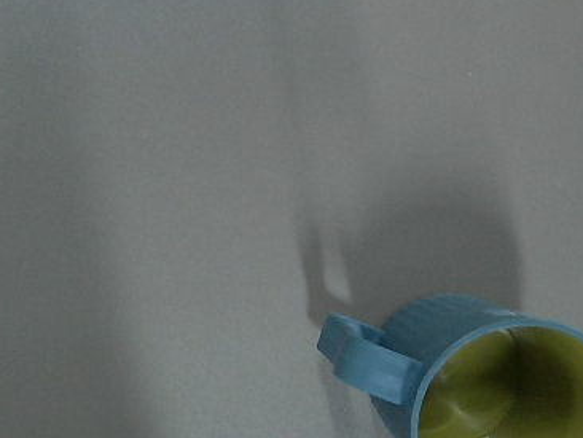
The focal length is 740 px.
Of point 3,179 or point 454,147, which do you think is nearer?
point 3,179

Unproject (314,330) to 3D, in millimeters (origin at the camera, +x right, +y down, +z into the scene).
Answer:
(11, 54, 360)

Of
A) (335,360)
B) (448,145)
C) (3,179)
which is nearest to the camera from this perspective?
(335,360)

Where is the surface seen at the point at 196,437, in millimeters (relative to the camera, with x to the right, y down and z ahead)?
(-46, 106, 355)

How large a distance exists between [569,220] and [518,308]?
0.049 metres

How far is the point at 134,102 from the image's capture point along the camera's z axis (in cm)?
34.7

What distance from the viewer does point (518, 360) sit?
369 mm

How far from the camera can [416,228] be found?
36.4cm

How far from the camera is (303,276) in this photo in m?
0.358

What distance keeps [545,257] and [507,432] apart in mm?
86

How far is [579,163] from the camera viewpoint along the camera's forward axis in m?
0.372

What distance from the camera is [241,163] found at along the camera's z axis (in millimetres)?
353

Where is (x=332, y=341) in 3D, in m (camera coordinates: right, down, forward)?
(0.017, 0.053, 0.320)

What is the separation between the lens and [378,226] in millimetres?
362

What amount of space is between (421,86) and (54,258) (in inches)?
7.65

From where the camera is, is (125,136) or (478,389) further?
(478,389)

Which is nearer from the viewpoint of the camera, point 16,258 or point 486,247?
point 16,258

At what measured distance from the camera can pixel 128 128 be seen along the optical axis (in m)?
0.347

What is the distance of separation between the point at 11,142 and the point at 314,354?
178 millimetres

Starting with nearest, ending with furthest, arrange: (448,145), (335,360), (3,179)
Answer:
(335,360), (3,179), (448,145)

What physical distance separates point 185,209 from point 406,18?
14.0 cm

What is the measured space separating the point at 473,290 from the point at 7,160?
0.234 m

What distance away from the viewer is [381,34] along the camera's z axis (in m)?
0.359
